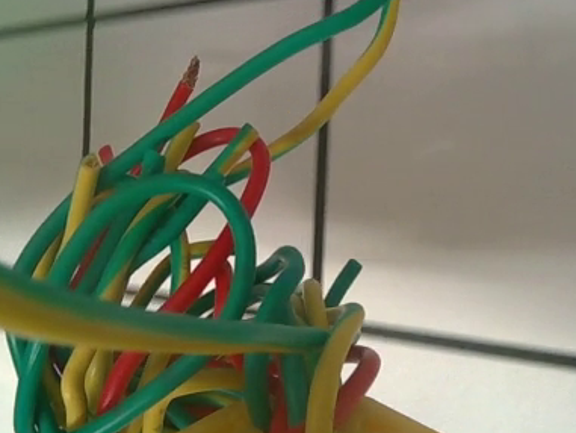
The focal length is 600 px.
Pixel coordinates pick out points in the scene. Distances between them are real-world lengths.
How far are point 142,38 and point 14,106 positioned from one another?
73 millimetres

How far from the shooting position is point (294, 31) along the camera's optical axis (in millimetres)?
180

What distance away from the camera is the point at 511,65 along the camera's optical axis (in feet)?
0.491

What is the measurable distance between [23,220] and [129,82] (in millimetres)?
77

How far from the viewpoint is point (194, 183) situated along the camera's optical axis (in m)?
0.092

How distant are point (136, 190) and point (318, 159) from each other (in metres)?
0.089

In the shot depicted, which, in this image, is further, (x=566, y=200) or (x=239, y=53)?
(x=239, y=53)

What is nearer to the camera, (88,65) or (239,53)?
(239,53)

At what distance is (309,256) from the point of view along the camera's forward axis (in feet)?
0.585

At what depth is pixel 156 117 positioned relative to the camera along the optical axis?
0.682 ft

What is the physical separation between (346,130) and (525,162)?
0.050m

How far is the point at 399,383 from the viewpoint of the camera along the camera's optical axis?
0.165 meters

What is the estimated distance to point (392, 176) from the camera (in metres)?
0.166

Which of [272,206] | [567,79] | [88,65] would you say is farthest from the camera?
[88,65]

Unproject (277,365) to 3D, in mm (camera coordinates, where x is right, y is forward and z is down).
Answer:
(-1, 76, 19)

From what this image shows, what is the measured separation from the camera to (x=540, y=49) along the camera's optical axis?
14.6 centimetres

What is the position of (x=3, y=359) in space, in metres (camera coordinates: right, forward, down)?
(-0.120, 0.251, 0.060)

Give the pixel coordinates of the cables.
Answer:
[171, 286]
